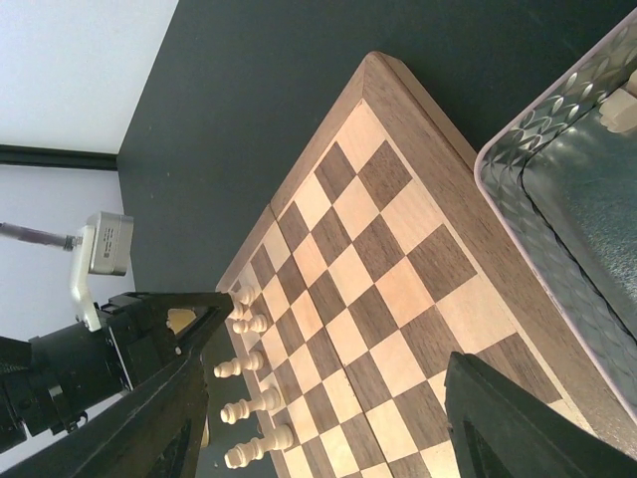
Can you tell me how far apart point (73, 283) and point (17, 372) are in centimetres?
5.9

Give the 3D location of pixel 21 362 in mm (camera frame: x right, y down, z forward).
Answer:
(-176, 74, 231)

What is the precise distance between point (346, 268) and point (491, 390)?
7.25 inches

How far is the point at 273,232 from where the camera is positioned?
318 mm

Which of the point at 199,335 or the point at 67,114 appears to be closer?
the point at 199,335

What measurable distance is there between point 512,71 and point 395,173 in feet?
0.247

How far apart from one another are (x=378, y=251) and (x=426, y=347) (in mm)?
60

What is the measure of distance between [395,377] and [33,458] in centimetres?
19.9

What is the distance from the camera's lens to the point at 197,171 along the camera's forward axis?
1.622 feet

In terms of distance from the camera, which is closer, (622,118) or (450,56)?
(622,118)

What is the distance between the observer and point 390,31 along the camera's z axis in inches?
9.76

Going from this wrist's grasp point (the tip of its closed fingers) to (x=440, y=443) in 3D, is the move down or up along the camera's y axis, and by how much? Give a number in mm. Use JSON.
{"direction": "down", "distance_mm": 74}

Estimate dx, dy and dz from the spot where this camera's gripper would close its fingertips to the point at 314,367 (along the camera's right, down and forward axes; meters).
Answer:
(-0.003, 0.060, 0.190)

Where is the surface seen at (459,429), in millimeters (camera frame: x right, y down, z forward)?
(32, 42, 86)

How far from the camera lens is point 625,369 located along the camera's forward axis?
138mm

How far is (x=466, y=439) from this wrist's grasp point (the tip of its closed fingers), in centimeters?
3.4

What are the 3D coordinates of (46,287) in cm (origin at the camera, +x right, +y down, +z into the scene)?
(-50.9, 8.9, 73.2)

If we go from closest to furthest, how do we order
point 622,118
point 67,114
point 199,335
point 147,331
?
point 622,118 < point 147,331 < point 199,335 < point 67,114

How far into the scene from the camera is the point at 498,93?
19.7 centimetres

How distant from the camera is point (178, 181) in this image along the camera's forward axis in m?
0.547

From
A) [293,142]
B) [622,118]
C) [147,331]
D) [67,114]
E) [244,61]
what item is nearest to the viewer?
[622,118]

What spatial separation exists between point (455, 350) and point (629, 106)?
0.413ft

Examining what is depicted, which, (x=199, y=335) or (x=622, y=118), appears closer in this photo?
(x=622, y=118)

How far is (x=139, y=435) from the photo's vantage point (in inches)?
2.47

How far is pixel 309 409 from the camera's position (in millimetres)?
293

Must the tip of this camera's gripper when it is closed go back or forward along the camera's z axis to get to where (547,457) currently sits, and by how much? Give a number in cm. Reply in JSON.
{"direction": "back", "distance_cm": 4.2}

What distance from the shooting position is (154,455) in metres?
0.070
